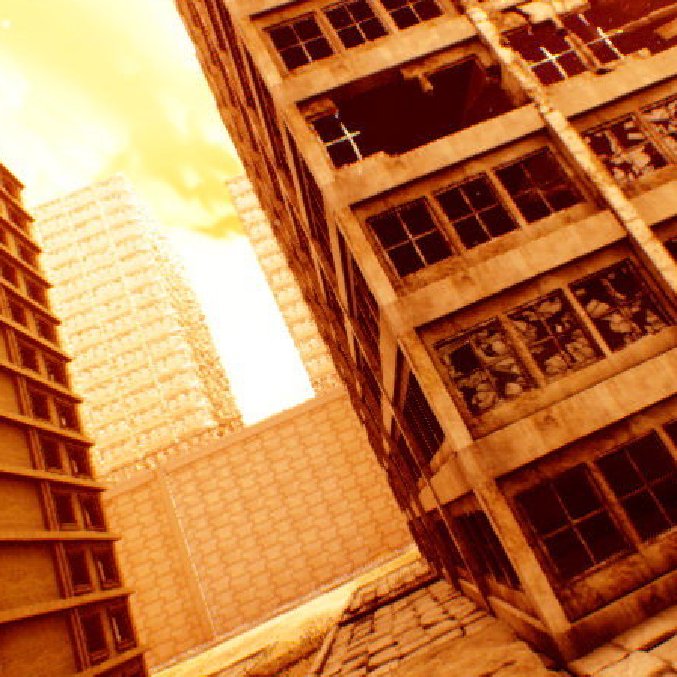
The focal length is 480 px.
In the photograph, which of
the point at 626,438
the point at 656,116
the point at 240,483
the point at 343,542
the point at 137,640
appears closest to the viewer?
the point at 626,438

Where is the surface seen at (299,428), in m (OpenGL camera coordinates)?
(-4.27, -10.33, -54.00)

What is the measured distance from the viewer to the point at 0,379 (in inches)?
983

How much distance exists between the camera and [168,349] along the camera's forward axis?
228 ft

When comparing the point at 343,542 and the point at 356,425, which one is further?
the point at 356,425

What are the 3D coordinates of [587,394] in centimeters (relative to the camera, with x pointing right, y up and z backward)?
(435, -99, -812)

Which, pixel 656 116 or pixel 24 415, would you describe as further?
pixel 24 415

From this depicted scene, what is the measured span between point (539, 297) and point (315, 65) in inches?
296

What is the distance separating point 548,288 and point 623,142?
14018mm

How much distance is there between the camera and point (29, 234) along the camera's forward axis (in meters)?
36.0

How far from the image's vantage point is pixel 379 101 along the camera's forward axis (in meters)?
12.5

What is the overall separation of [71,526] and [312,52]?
2394 cm

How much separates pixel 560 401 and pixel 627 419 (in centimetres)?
121

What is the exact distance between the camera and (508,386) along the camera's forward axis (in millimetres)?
18319

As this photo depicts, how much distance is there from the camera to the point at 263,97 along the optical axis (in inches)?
559

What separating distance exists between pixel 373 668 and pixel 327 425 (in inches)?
1688

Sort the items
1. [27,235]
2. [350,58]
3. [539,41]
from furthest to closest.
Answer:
1. [27,235]
2. [539,41]
3. [350,58]

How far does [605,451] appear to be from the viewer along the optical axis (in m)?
7.84

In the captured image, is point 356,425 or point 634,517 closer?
point 634,517

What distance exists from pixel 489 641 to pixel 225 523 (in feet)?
157

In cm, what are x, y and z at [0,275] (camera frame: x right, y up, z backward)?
(-1918, 348, -2910)

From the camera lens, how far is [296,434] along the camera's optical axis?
176 ft

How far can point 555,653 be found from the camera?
6.97 m
